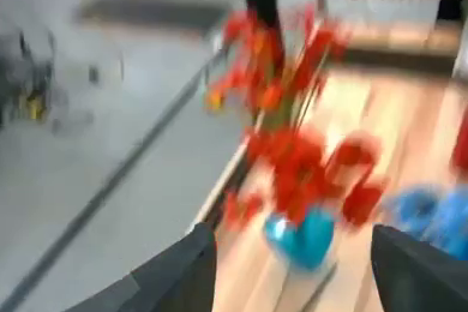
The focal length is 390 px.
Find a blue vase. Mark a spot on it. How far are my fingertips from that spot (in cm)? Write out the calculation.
Where the fingertips would meet: at (296, 240), depth ≈ 11.0 cm
Blue vase: at (300, 243), depth ≈ 45.6 cm
Ahead = object depth - fingertip depth = 45.6 - 11.0 = 34.6 cm
Right of the fingertips ≈ 3.7 cm
Down from the fingertips ≈ 6.3 cm
Total distance = √(ahead² + right² + down²) = √(34.6² + 3.7² + 6.3²) = 35.4 cm
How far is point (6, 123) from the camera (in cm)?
242.0
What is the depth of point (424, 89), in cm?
72.4
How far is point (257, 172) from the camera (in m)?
0.659
